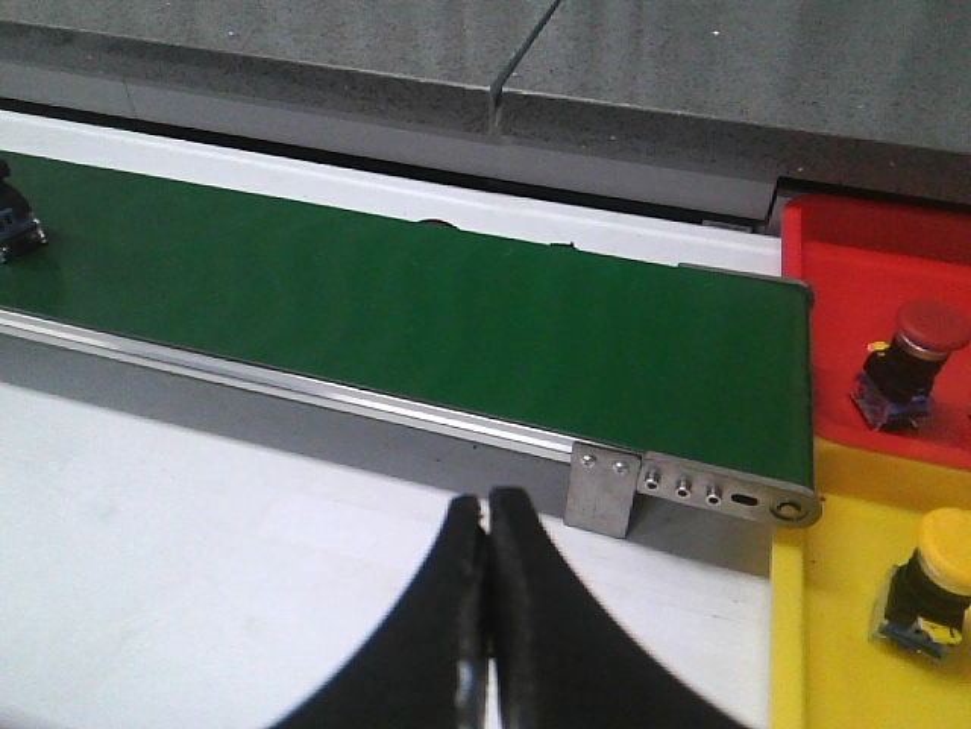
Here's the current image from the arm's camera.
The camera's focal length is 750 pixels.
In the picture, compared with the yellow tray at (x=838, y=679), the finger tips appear higher.
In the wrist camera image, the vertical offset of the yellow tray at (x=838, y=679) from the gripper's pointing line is 190 mm down.
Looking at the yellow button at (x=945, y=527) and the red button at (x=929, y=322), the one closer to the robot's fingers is the yellow button.
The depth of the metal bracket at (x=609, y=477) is 364 mm.
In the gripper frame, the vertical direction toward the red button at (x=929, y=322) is down.
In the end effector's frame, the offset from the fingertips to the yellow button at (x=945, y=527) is 189 mm right, 109 mm down and 170 mm forward.
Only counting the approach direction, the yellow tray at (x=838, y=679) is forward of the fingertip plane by 171 mm.
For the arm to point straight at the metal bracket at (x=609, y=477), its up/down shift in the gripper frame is 116 mm down.
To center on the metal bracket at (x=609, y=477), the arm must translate right.
